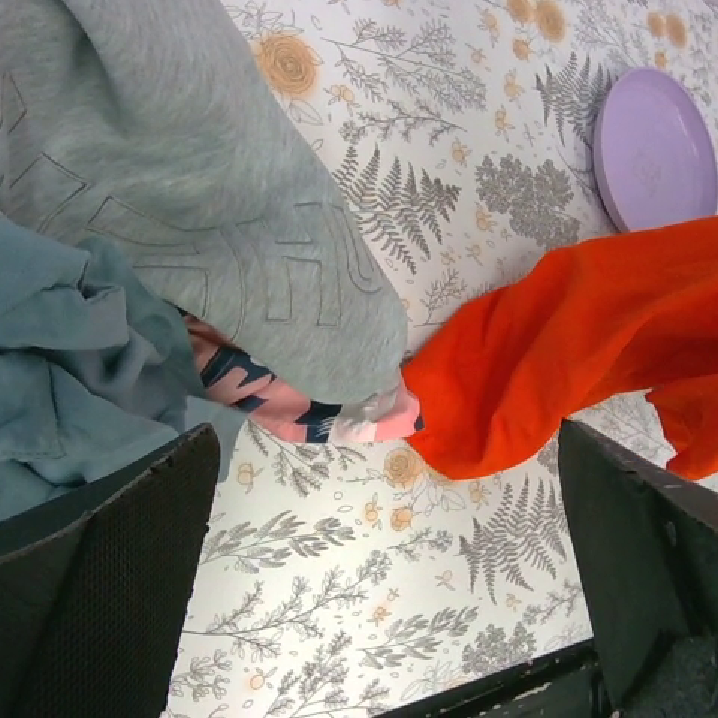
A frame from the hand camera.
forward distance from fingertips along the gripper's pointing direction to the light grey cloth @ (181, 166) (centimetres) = 15.8
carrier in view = false
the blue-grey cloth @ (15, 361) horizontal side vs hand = left
